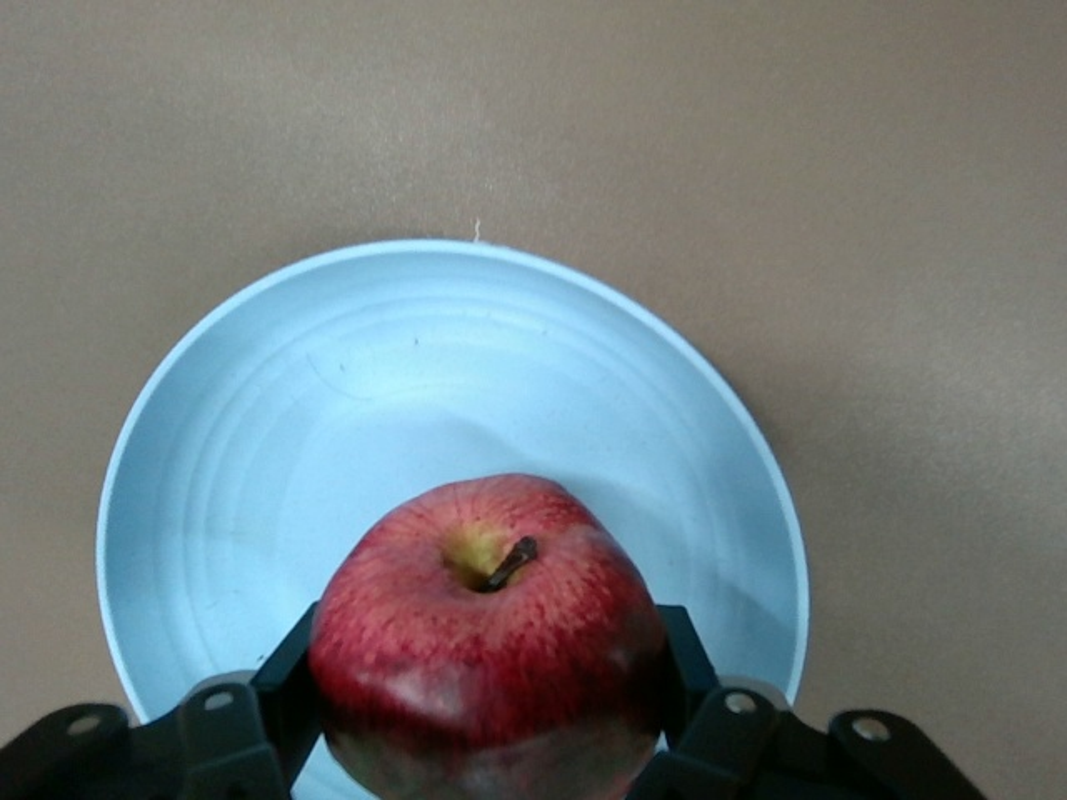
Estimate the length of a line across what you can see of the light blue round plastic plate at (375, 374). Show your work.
Actual size ≈ 17.6 cm
Opposite edges: (105, 484), (775, 465)
Apparent size = √((775 - 105)² + (484 - 465)²) = 670 px
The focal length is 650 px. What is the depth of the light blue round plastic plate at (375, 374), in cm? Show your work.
Distance from the camera = focal length · actual size / apparent size = 650 · 17.6 / 670 = 17.1 cm
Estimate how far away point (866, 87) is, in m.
0.166
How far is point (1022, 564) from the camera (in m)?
0.183
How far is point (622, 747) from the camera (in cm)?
11.2
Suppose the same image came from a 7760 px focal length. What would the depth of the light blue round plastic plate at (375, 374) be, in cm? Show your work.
Distance from the camera = focal length · actual size / apparent size = 7760 · 17.6 / 670 = 203.8 cm
